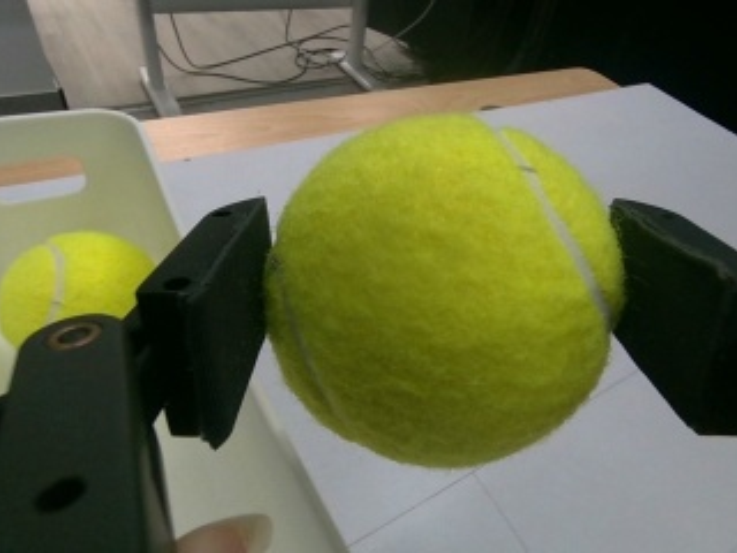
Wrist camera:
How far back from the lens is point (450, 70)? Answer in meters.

2.017 meters.

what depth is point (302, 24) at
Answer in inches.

97.8 inches.

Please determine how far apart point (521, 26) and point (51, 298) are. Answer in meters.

1.738 meters.

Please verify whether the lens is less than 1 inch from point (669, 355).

No.

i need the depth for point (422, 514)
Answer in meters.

0.222 meters.

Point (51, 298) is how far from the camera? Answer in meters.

0.209 meters.

